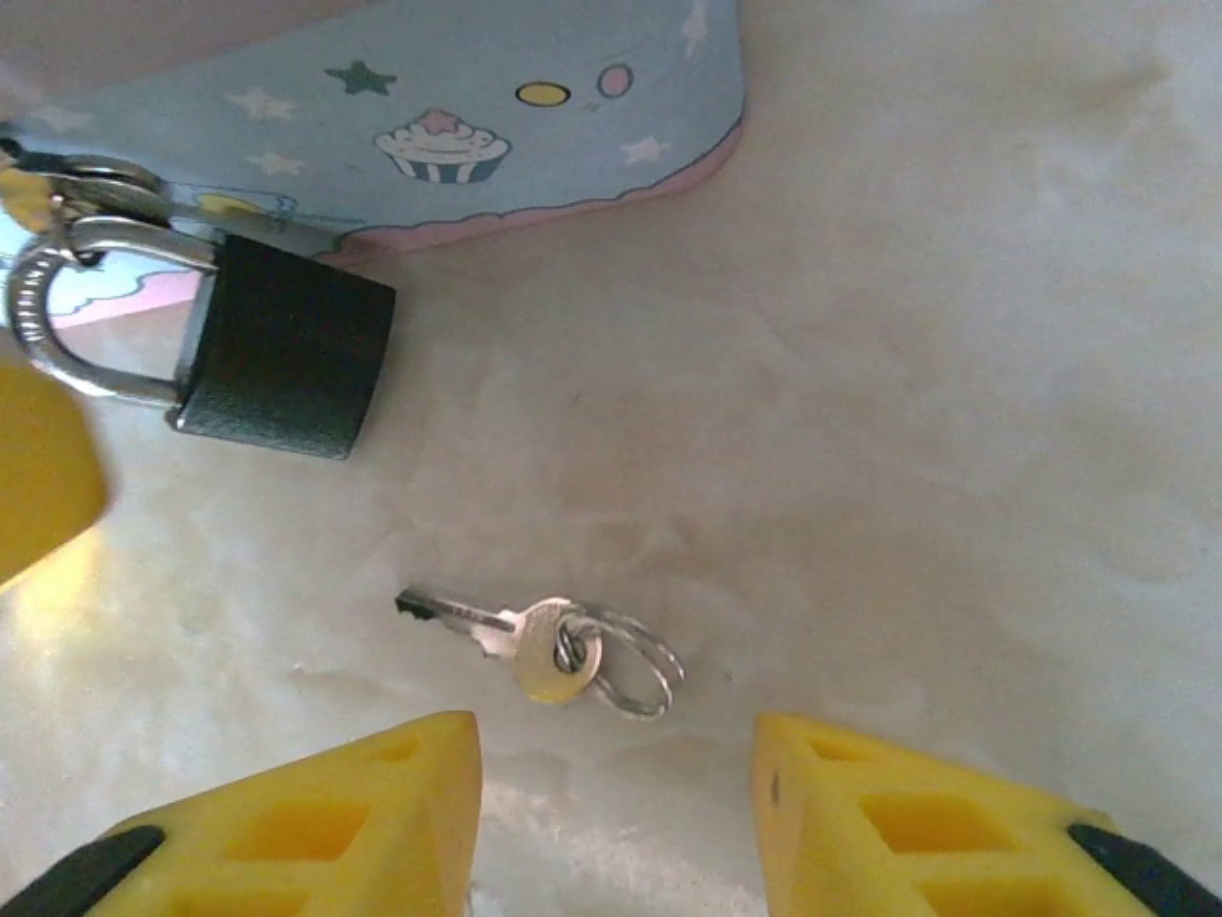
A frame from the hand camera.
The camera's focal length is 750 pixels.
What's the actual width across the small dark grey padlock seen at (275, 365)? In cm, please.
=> 2.8 cm
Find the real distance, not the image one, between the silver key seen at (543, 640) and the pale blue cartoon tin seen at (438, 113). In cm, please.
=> 8.0 cm
